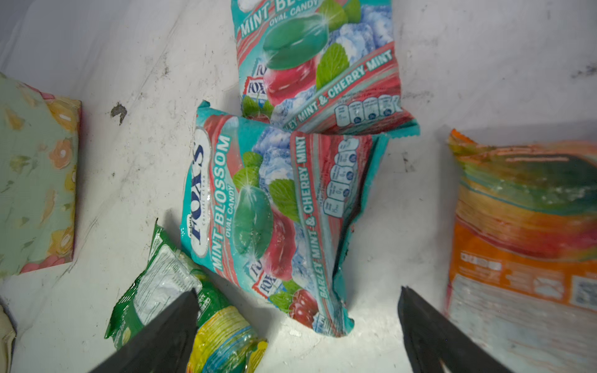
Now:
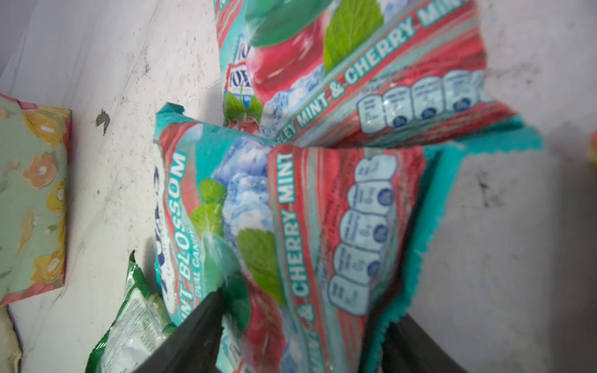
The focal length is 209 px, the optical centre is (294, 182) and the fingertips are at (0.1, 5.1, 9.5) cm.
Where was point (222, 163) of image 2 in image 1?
[258, 142]
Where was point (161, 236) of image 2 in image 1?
[201, 195]
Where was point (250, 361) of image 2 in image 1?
[269, 269]
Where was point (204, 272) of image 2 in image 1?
[235, 217]
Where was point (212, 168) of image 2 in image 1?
[251, 145]
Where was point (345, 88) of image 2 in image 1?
[328, 99]
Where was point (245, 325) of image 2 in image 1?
[266, 246]
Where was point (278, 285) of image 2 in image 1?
[295, 209]
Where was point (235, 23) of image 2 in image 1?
[254, 50]
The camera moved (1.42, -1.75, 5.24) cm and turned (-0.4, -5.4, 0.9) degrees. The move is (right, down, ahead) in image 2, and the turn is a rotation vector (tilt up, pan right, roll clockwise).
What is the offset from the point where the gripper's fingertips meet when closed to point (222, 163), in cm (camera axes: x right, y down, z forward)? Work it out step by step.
In image 1: (258, 142)
Lens distortion: small
Corrected for the turn = (258, 142) rotated by (0.4, 5.4, -0.9) degrees = (277, 141)
Parallax in x = 277 - 222 = 55 px
Pixels from centre = 277 - 294 = -17 px
Depth = (focal length * move right - pixels from centre * move ahead) / parallax = (209 * 1.42 - (-17) * 5.24) / 55 = (296.78 - (-89.08)) / 55 = 385.86 / 55 = 7.0 cm
Right of the camera = (x - centre x) * depth / focal length = (222 - 294) * 7.0 / 209 = -2.4 cm
Down from the camera = (y - centre y) * depth / focal length = (163 - 182) * 7.0 / 209 = -0.6 cm
From the fingertips = (right, down, depth) - fingertips = (-2.4, -0.6, 7.0) - (0.1, 5.1, 9.5) = (-2.5, -5.7, -2.5) cm
Between the fingers? no
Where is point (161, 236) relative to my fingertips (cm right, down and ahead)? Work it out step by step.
In image 1: (201, 195)
Lens distortion: small
Corrected for the turn = (201, 195) rotated by (0.4, 5.4, -0.9) degrees = (224, 194)
Parallax in x = 224 - 161 = 63 px
Pixels from centre = 224 - 294 = -70 px
Depth = (focal length * move right - pixels from centre * move ahead) / parallax = (209 * 1.42 - (-70) * 5.24) / 63 = (296.78 - (-366.8)) / 63 = 663.58 / 63 = 10.5 cm
Right of the camera = (x - centre x) * depth / focal length = (161 - 294) * 10.5 / 209 = -6.7 cm
Down from the camera = (y - centre y) * depth / focal length = (236 - 182) * 10.5 / 209 = 2.7 cm
From the fingertips = (right, down, depth) - fingertips = (-6.7, 2.7, 10.5) - (0.1, 5.1, 9.5) = (-6.8, -2.4, 1.0) cm
Between the fingers? no
